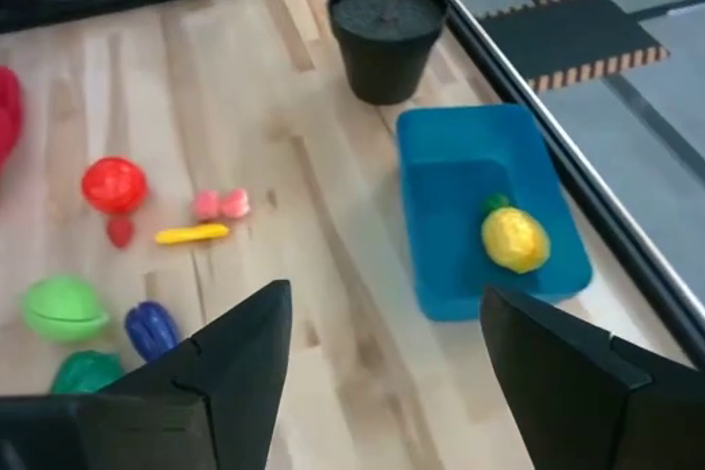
Question: Panning which way, right or left, would bring the red ball through the centre of the view before it exits?
A. left B. right
Answer: A

Question: If the gripper sweeps from the far right of the camera view to the far left, does it pass the yellow toy fruit located at (514, 234) before or after passing its current position?
A. after B. before
Answer: B

Question: Using pixel coordinates with the origin at the top-left corner, does the red ball have a larger x value than the yellow toy fruit located at (514, 234)?
A. no B. yes
Answer: A

